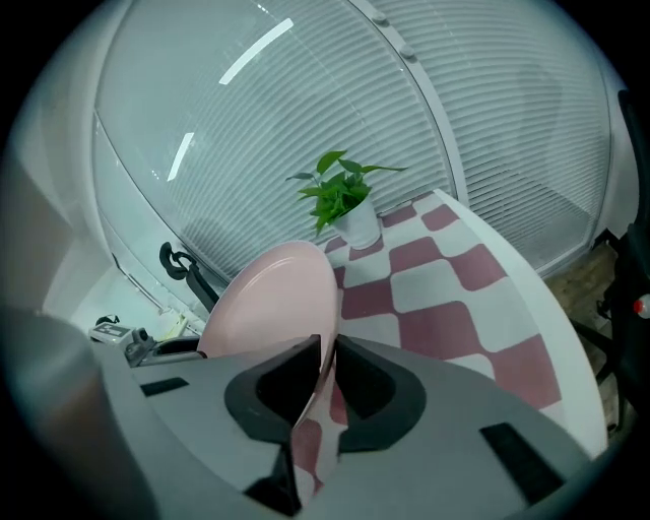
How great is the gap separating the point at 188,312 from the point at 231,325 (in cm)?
122.3

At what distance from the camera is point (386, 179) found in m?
0.370

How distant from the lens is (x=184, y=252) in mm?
655

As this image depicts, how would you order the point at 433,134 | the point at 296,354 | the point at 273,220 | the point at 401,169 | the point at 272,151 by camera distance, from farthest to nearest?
1. the point at 273,220
2. the point at 272,151
3. the point at 433,134
4. the point at 401,169
5. the point at 296,354

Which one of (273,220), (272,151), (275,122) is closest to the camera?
(275,122)

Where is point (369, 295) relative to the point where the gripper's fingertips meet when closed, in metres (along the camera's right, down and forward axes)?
(0.075, 0.004, 0.132)

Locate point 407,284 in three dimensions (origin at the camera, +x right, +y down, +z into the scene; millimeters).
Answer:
(118, 37, 207)

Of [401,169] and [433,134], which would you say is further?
[433,134]

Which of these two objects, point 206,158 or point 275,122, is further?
point 206,158

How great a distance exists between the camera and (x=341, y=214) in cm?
27.6

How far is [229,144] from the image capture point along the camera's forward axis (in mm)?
358

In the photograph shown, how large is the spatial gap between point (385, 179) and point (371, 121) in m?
0.152

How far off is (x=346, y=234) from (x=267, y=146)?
13.38 inches

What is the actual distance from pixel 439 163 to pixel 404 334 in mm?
424

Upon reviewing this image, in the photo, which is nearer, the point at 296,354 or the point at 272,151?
the point at 296,354

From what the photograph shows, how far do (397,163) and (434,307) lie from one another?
1.176ft

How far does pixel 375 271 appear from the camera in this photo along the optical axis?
268 mm

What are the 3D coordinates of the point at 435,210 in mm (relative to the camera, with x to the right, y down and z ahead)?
(230, -103, 278)

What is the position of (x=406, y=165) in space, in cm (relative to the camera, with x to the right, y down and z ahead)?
(20.7, -24.5, 33.5)

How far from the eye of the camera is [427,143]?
290 mm

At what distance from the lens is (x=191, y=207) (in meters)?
0.520

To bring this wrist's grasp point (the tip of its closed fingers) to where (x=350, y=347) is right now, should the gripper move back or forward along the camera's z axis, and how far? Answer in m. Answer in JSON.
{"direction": "back", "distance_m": 0.022}

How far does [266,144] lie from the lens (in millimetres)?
356

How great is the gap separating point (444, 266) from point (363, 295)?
0.431 feet

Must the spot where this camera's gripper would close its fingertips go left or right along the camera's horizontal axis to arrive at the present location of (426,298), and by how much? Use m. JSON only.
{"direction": "right", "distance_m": 0.135}

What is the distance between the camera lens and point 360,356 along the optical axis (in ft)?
0.244

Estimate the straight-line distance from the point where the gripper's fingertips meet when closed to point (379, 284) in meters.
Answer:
0.164
